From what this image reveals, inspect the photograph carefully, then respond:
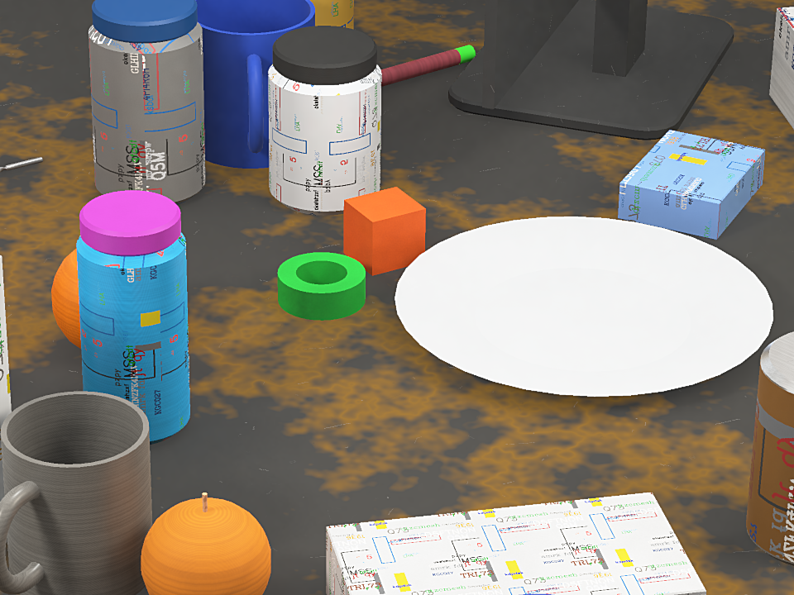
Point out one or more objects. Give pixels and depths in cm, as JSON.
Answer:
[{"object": "block", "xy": [384, 230], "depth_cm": 171.6}]

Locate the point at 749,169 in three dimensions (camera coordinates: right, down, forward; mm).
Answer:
(235, -85, 1813)

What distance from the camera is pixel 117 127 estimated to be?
1.77m

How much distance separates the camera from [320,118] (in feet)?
5.78

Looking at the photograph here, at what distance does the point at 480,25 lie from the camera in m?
2.09

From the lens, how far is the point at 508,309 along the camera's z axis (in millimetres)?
1682

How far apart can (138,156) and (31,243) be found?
9.1 cm

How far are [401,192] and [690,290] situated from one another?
196 mm

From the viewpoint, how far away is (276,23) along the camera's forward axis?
1900 millimetres

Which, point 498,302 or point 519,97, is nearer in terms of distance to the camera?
point 498,302

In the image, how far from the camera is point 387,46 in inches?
80.83

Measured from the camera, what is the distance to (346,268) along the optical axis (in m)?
1.69

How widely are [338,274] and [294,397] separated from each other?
0.14 metres

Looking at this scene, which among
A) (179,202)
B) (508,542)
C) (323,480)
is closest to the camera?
(508,542)

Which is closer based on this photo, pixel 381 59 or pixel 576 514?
pixel 576 514

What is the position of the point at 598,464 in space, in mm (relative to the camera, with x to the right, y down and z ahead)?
(113, 94, 1530)

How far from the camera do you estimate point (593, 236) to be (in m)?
1.75

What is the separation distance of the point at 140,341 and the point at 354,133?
0.32m
